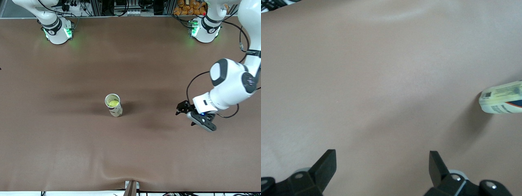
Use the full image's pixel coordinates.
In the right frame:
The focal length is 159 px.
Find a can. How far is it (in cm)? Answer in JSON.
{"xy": [502, 98], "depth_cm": 38.1}
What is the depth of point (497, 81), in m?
0.48
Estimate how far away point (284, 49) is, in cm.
33.7
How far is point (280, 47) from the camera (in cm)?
33.5
